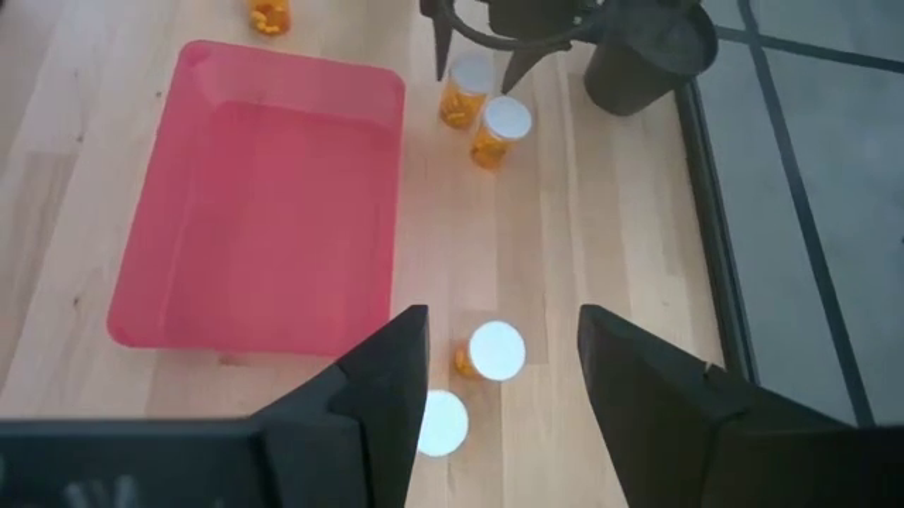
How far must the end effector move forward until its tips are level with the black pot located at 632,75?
40.7 cm or so.
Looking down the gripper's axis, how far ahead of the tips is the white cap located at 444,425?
That'd be 16.6 cm.
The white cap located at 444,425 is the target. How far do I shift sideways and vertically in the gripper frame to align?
It's 1.6 cm to the left and 17.4 cm down in the gripper's frame.
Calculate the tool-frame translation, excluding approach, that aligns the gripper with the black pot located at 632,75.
To center the black pot located at 632,75 on the tool axis, the gripper moves 17.5 cm to the right and 6.2 cm up.
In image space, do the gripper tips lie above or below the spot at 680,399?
The gripper tips appear above the spot at 680,399 in the image.
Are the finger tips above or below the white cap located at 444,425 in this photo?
In the photo, the finger tips are above the white cap located at 444,425.
